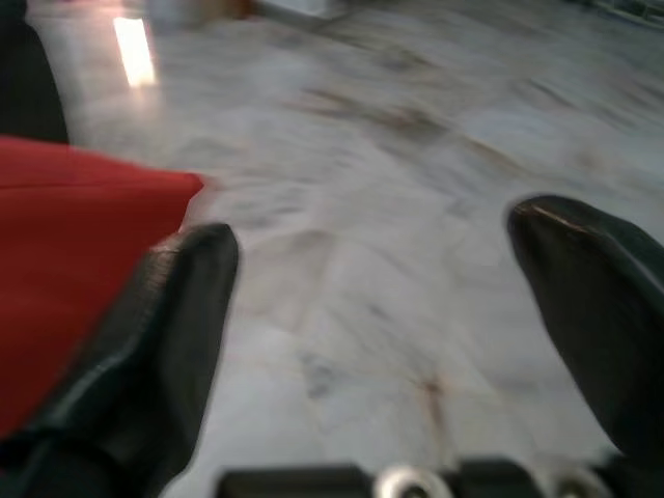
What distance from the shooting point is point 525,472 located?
2.38 inches

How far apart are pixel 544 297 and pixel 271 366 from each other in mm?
828

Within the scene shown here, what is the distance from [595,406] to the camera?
75 mm

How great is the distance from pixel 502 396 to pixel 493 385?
0.089 feet

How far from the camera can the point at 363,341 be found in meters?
0.914

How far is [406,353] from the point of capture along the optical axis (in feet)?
2.968

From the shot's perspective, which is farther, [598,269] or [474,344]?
[474,344]

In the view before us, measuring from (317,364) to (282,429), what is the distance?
0.142m

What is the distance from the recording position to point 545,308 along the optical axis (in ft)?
0.289

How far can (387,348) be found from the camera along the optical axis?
0.910 m

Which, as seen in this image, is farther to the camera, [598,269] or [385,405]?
[385,405]

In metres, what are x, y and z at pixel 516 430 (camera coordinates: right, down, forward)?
(0.360, 0.366, 0.819)

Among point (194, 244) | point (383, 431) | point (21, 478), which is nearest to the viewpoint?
point (21, 478)

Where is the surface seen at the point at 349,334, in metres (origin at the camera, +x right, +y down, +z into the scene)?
(0.039, 0.202, 0.922)

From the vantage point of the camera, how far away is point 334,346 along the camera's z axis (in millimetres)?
902

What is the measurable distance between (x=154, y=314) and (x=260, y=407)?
0.817 metres

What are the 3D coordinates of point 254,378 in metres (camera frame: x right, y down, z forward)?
(-0.153, 0.272, 0.844)

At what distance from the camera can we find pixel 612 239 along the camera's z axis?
0.070 m

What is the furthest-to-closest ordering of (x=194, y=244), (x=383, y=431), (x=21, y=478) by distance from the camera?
(x=383, y=431) > (x=194, y=244) > (x=21, y=478)

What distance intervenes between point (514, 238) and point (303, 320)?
0.861 metres

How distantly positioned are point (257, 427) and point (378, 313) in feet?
1.162

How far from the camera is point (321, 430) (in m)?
0.794

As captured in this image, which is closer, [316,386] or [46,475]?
[46,475]
